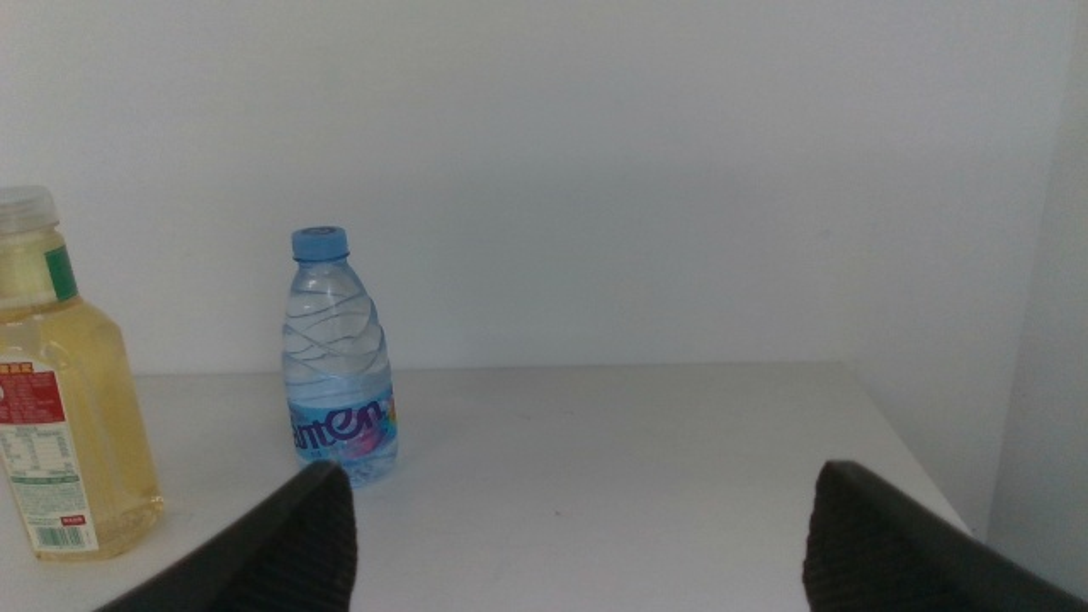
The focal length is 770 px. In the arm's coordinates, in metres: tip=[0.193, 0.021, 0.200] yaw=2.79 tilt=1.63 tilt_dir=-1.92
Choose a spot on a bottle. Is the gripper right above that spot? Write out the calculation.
Bottle: at (337, 381)
Spot straight below the gripper: below the image
Offset right in the image ≈ -0.139 m
Offset up in the image ≈ 0.328 m
Image right, in the arm's axes = (cos(yaw), sin(yaw)) = (cos(2.79), sin(2.79)) = (-0.939, 0.344)
Image up, in the arm's axes = (-sin(yaw), cos(yaw)) = (-0.344, -0.939)
Move = offset right · image right + offset up · image up = -0.139 · (-0.939, 0.344) + 0.328 · (-0.344, -0.939) = (0.018, -0.356) m
Target = tip + move = (0.193, 0.021) + (0.018, -0.356) = (0.211, -0.335) m
Distance to move = √(0.018² + (-0.356)²) = 0.356 m
Lined up (within 0.02 m)? 0.356 ≥ 0.02, so no
